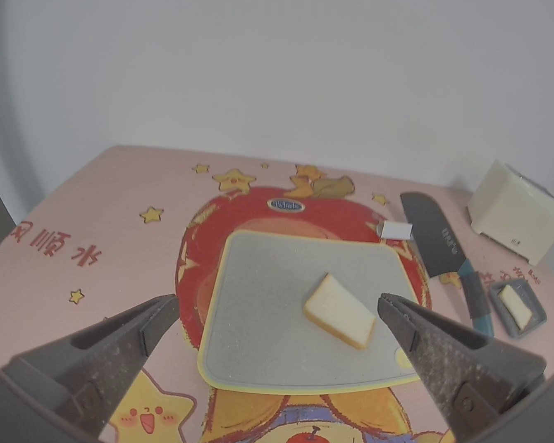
Estimate the distance from the camera to point (409, 317). In inches, please. Round it. Return JSON.
Answer: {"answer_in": 3}
Check which of point (270, 369) and point (247, 0) is farther from the camera. Return JSON.
Answer: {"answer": "point (247, 0)"}
Please report the distance between the lens and point (115, 291). In inches, please. Round it. Return JSON.
Answer: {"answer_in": 6}
How far apart are point (464, 156) and point (151, 94) in real space, point to point in inches? Round it. Return JSON.
Answer: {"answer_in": 28}
How far from the camera would you say point (464, 156) is in inches? Round it. Return JSON.
Answer: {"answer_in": 15}
